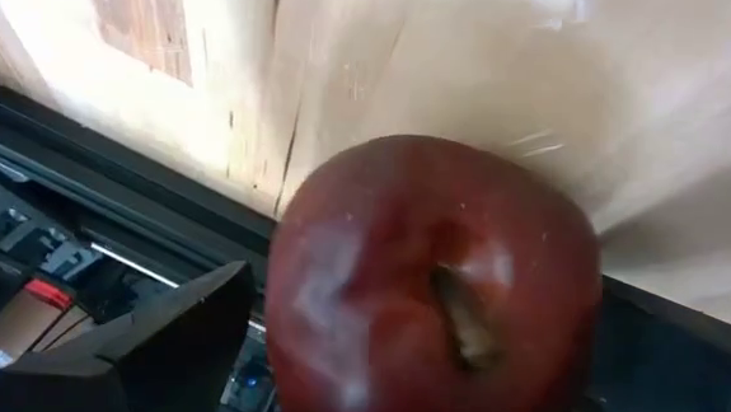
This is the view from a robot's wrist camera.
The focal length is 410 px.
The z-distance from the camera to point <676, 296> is 3.3 in.
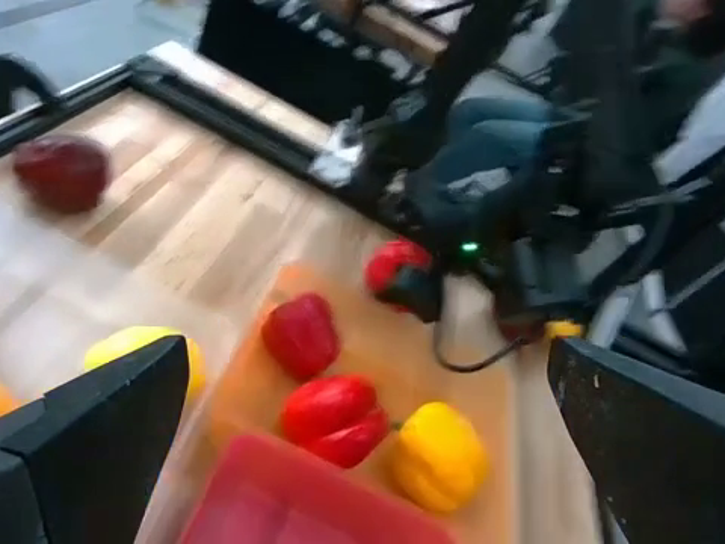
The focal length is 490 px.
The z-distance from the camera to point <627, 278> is 26.3 in.
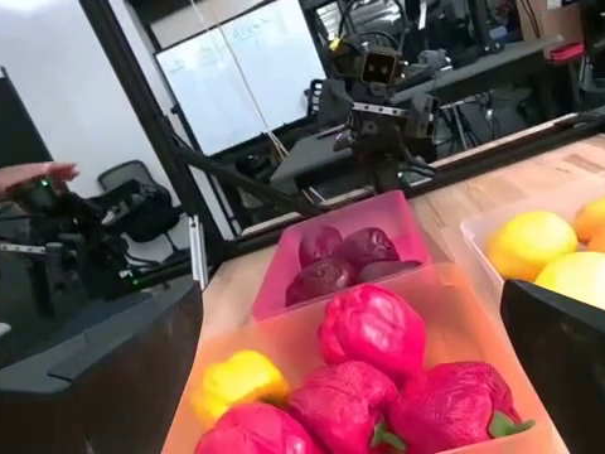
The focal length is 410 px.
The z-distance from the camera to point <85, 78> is 115.5 in.
